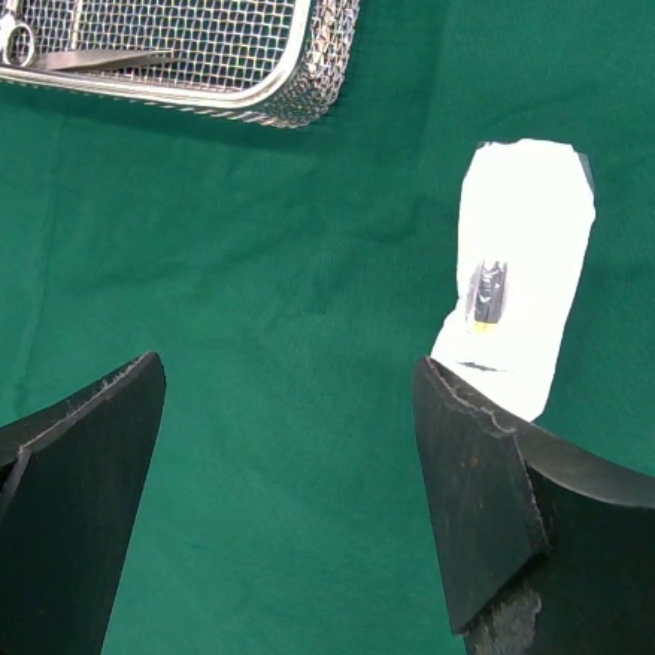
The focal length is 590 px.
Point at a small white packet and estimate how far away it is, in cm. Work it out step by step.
Location: (527, 200)
Edge pixels: (458, 260), (575, 289)
Apparent size = √((575 − 458)² + (289 − 260)²) = 121 px
Actual size ≈ 4.9 cm
Distance = focal length × actual size ÷ apparent size = 590 × 4.9 ÷ 121 = 23.9 cm
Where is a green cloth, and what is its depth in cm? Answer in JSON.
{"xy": [30, 237], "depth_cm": 35.9}
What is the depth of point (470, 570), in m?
0.097
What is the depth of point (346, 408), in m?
0.282
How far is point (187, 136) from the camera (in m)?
0.309
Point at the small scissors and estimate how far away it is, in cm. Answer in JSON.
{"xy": [3, 27], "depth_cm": 35.1}
